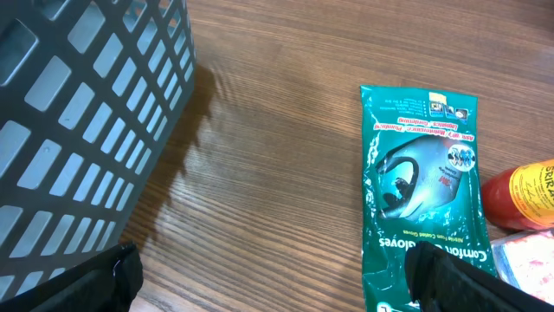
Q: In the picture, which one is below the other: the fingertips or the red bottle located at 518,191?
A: The fingertips.
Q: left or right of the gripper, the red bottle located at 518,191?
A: Right.
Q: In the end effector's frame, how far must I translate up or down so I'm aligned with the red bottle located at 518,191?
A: Down by 2.8 inches.
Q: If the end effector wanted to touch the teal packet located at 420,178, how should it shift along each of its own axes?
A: Right by 6.0 inches, down by 3.2 inches, forward by 7.5 inches.
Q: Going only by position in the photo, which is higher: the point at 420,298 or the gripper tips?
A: The gripper tips.
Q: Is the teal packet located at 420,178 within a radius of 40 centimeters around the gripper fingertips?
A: Yes.
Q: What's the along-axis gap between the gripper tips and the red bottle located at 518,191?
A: 5.9 inches.
